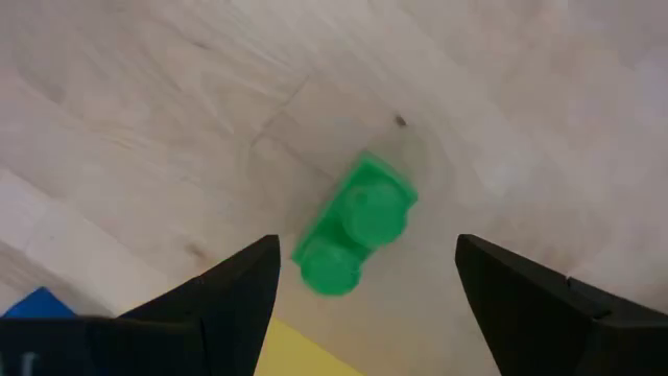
### From the camera's view, which side of the green block seen at 360,222 faces away from the blue block seen at 40,306, left or right, so a sideways reach there won't hit the blue block seen at 40,306?
Right.

### Which of the blue block seen at 40,306 or the green block seen at 360,222 would a right-to-left scan of the image pass over second?
The blue block.

